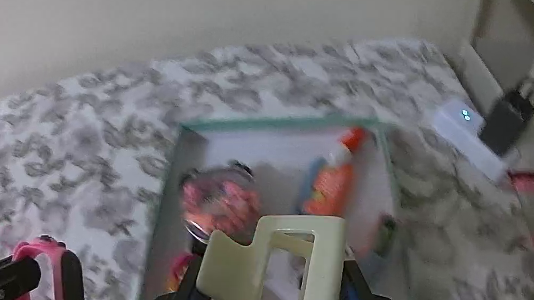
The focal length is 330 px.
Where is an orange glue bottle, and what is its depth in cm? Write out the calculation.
Pixel: (333, 181)
Opposite edges: (322, 165), (353, 180)
Apparent size = √((353 - 322)² + (180 - 165)²) = 34 px
Real size ≈ 3.4 cm
Distance from the camera = focal length × real size / apparent size = 330 × 3.4 / 34 = 33.0 cm
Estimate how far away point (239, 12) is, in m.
0.480
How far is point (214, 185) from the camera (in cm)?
28.7
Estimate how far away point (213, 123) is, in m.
0.373
